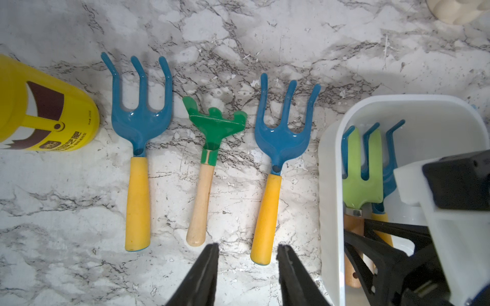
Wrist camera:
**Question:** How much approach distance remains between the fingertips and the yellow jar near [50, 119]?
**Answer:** 89 mm ahead.

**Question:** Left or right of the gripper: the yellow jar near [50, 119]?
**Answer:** I'd say left.

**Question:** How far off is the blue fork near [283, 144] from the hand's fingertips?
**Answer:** I estimate 145 mm.

